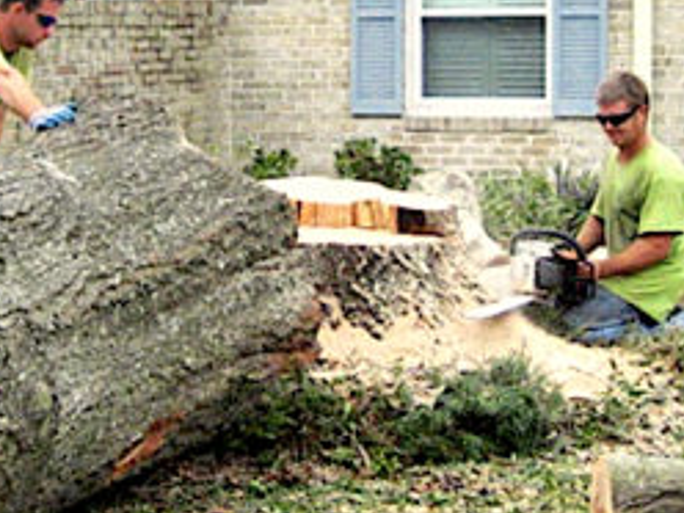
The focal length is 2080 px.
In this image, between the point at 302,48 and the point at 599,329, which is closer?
the point at 599,329

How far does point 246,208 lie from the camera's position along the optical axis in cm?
694

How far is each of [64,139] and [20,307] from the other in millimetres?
1259

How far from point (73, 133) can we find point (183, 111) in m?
7.87

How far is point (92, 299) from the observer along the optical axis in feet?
19.5

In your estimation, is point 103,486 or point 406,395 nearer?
point 103,486

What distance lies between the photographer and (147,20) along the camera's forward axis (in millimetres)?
14296

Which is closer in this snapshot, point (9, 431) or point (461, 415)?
point (9, 431)

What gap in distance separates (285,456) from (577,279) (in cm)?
194

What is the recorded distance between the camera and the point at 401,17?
15.2m

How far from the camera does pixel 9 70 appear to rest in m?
7.20

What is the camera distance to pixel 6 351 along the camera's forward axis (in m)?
5.38

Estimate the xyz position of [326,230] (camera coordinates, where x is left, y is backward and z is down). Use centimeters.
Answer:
(6, -874, -11)

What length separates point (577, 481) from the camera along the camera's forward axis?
6.75 metres

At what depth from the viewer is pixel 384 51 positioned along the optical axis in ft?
50.1

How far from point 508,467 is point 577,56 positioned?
8.31m

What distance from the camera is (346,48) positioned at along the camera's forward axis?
15.4 meters

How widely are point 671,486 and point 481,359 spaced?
8.98ft

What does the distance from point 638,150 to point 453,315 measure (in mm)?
994

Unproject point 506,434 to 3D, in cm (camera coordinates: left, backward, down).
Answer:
(-55, -706, 60)

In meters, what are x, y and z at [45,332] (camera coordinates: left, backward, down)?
(0.81, -5.64, 0.21)

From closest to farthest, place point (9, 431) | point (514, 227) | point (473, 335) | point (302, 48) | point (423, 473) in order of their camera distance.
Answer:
point (9, 431), point (423, 473), point (473, 335), point (514, 227), point (302, 48)

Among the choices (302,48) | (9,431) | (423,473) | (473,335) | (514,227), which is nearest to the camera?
(9,431)
